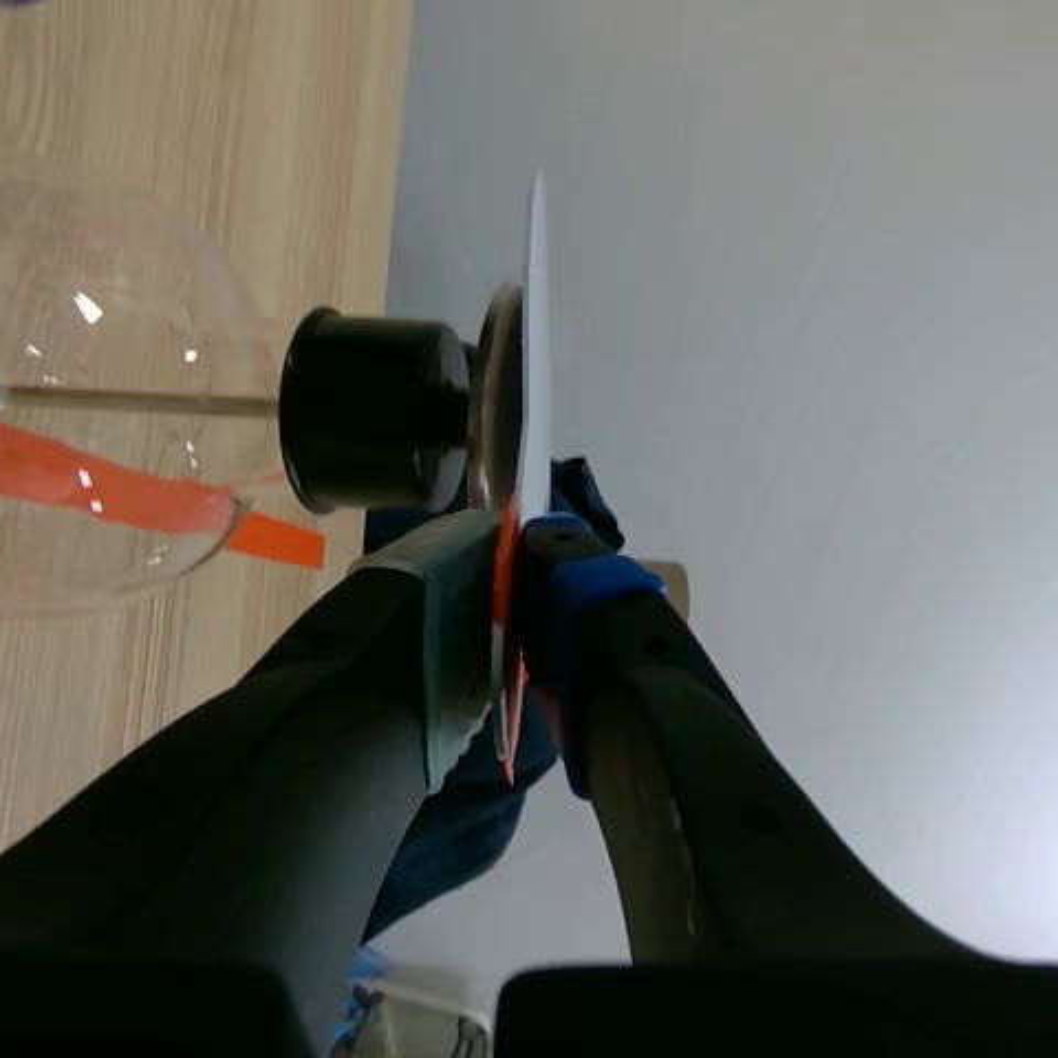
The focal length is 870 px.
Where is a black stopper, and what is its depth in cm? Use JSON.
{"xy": [373, 395], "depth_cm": 15.0}
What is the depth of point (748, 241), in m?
1.02
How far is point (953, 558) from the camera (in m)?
1.19
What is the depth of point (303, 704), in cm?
7.8
